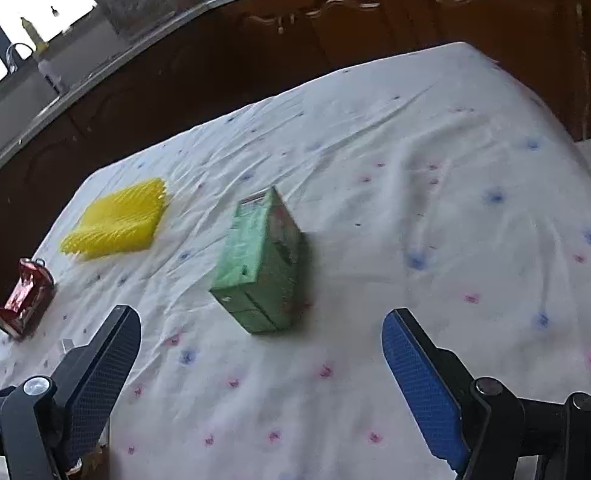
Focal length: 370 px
1. Tell me the distance between the camera and the surface at (130, 145).
From the viewpoint of this photo, the surface at (130, 145) is 128.3 cm away.
2. Tell me the distance between the camera and the surface at (71, 191).
From the viewpoint of this photo, the surface at (71, 191) is 119.7 cm away.
3. Tell me the distance between the camera and the surface at (250, 94).
From the viewpoint of this photo, the surface at (250, 94) is 147.0 cm away.
4. Tell me the distance between the camera and the surface at (32, 332).
From the viewpoint of this photo, the surface at (32, 332) is 32.9 cm away.
5. Tell me the distance between the camera and the surface at (303, 234).
From the viewpoint of this photo, the surface at (303, 234) is 27.5 cm away.
6. Tell me the distance between the camera and the surface at (479, 392).
From the viewpoint of this photo, the surface at (479, 392) is 7.5 cm away.
